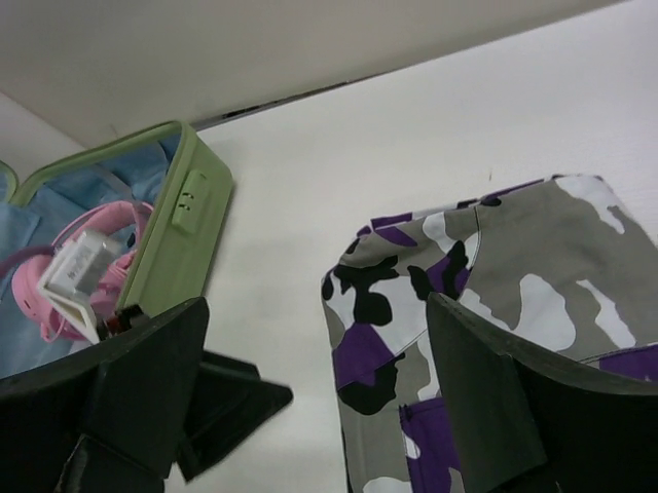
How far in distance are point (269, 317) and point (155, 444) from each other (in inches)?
14.44

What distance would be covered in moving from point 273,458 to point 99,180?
1.824ft

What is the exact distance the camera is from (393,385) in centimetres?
32.5

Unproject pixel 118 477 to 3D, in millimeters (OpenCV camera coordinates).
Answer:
(-46, 49, 86)

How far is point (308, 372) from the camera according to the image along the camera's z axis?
1.351 ft

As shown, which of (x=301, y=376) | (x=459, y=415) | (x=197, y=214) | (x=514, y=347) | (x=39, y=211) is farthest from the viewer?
(x=39, y=211)

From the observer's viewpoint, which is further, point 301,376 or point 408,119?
point 408,119

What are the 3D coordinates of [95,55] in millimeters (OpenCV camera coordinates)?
(-396, -325, 673)

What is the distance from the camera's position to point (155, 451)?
0.338 ft

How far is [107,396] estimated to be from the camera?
0.268ft

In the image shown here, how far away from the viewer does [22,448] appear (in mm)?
60

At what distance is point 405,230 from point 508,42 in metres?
0.313

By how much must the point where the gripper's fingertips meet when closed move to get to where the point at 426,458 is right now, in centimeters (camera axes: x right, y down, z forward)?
(7.2, 12.8, 13.5)

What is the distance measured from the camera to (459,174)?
43.8 cm

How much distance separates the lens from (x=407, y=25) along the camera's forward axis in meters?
0.531

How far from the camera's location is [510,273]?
323 mm

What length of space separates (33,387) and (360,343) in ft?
1.012

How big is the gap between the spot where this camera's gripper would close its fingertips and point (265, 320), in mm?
333

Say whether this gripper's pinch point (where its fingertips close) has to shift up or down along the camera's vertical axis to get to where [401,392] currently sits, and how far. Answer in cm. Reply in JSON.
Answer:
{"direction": "down", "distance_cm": 9.3}

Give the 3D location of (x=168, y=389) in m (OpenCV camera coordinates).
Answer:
(-0.045, 0.039, 0.111)

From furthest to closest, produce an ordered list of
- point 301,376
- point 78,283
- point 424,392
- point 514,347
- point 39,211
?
1. point 39,211
2. point 301,376
3. point 424,392
4. point 78,283
5. point 514,347

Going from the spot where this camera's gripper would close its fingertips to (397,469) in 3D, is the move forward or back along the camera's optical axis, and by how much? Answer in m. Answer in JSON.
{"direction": "forward", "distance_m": 0.145}

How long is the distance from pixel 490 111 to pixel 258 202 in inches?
12.55

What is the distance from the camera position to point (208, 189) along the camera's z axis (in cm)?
53.2

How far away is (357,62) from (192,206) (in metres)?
0.321

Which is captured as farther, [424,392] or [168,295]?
[168,295]

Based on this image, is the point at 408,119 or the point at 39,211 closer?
the point at 408,119
